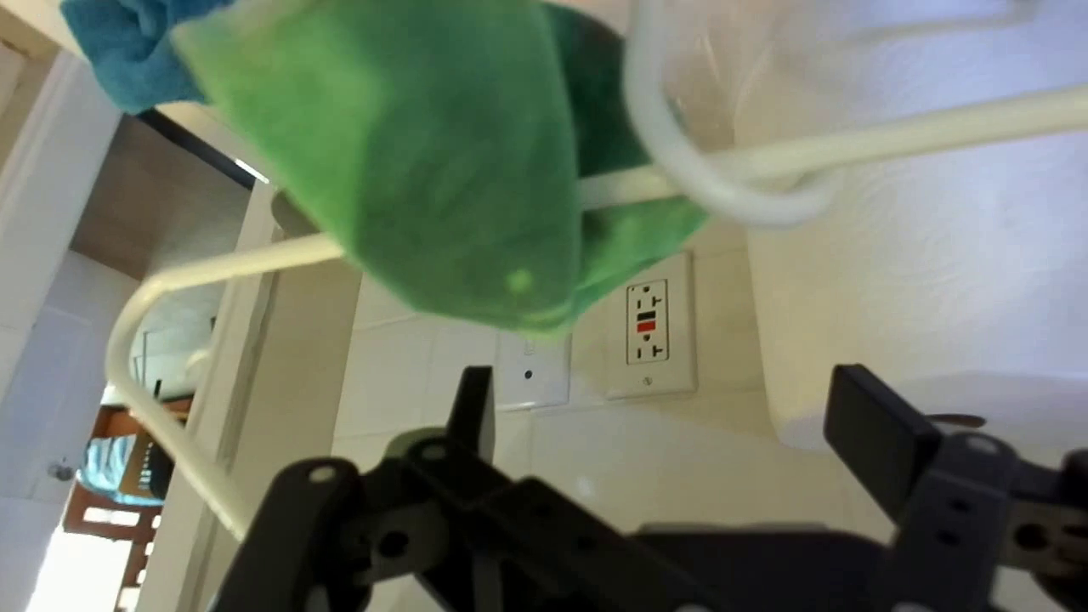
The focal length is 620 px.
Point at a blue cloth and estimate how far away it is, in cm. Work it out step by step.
Location: (99, 474)
Edges: (119, 437), (119, 503)
Span in the image = 503 - 437 = 66 px
Actual span ≈ 42.4 cm
Distance from the camera = focal length × actual span / span in the image = 620 × 42.4 / 66 = 398.3 cm
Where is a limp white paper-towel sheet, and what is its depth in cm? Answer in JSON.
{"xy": [927, 286], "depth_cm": 26.1}
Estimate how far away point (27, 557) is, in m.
2.494
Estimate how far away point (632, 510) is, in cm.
45.0
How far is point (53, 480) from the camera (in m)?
2.626
